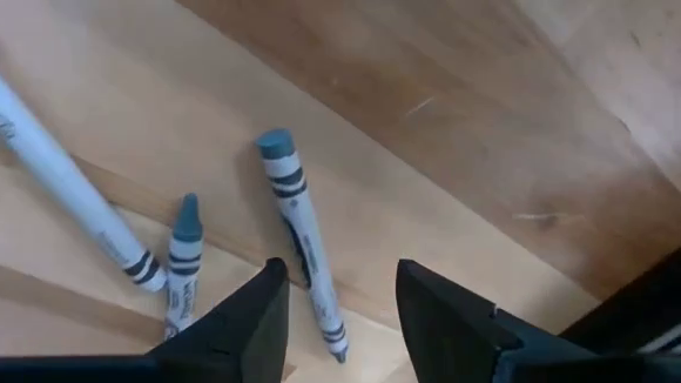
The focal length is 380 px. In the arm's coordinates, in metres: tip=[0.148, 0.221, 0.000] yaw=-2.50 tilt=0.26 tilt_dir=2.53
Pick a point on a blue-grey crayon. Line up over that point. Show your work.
Blue-grey crayon: at (303, 250)
Spot straight below the gripper: (343, 247)
Gap right in the image ≈ -0.013 m
Gap up in the image ≈ 0.002 m
Image right, in the arm's axes = (cos(yaw), sin(yaw)) = (cos(-2.50), sin(-2.50)) = (-0.801, -0.598)
Image up, in the arm's axes = (-sin(yaw), cos(yaw)) = (0.598, -0.801)
Move = gap right × image right + gap up × image up = -0.013 × (-0.801, -0.598) + 0.002 × (0.598, -0.801) = (0.012, 0.006) m
New position = tip + move = (0.148, 0.221) + (0.012, 0.006) = (0.160, 0.227) m
Length of the move = √(0.012² + 0.006²) = 0.013 m
Already lined up (within 0.02 m)? 0.013 < 0.02, so yes
